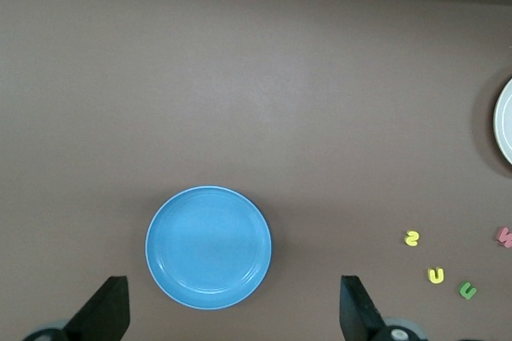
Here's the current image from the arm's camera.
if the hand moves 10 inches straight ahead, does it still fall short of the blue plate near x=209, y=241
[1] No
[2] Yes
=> 2
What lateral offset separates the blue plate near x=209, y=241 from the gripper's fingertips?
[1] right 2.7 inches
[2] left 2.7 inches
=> 2
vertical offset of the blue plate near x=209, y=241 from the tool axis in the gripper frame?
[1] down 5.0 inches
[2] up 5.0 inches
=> 1
